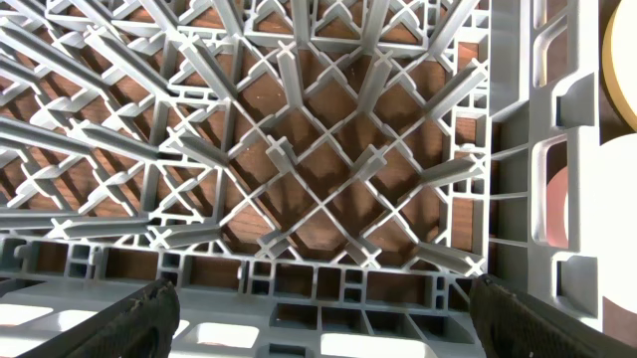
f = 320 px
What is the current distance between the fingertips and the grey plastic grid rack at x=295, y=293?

6 in

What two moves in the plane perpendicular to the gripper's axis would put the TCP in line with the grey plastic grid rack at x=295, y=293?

left by 1 in; down by 5 in

